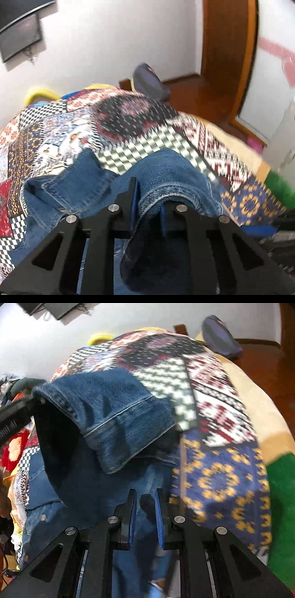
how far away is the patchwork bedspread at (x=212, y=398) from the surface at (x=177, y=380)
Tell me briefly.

Estimated: 3.1 in.

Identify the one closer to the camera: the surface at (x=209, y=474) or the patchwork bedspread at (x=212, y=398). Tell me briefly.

The surface at (x=209, y=474), I think.

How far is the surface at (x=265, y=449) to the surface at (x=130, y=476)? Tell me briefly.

Roughly 6.7 in.

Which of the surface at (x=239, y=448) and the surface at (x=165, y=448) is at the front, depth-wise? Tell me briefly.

The surface at (x=239, y=448) is closer.

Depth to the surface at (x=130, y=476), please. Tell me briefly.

6.7 in or so.

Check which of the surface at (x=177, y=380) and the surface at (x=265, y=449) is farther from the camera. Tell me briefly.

Looks like the surface at (x=177, y=380).

